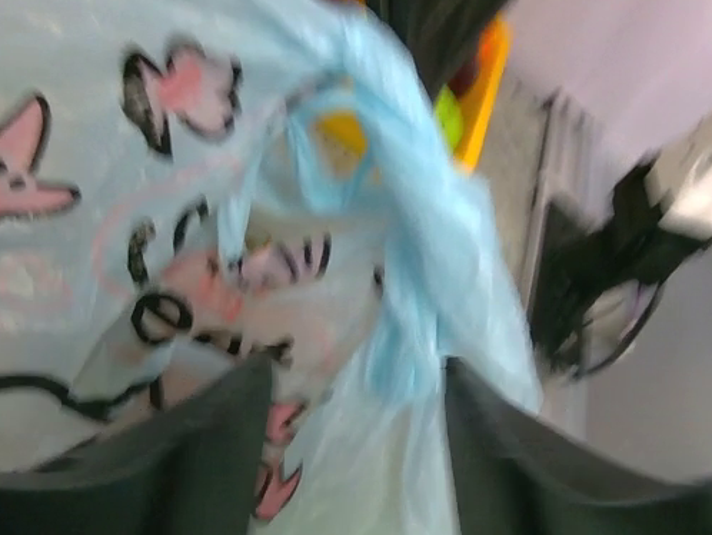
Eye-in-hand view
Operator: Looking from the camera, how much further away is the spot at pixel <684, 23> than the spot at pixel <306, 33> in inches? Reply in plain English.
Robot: About 17.5 inches further away.
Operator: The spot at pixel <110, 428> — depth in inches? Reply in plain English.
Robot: Approximately 7.1 inches.
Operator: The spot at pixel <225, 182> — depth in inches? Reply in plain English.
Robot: Roughly 7.5 inches from the viewpoint.
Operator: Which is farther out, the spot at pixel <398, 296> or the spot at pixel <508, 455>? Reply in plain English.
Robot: That would be the spot at pixel <398, 296>.
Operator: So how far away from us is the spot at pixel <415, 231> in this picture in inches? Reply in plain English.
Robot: Roughly 7.0 inches.
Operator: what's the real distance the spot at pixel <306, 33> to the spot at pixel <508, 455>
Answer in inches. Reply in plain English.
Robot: They're about 5.8 inches apart.
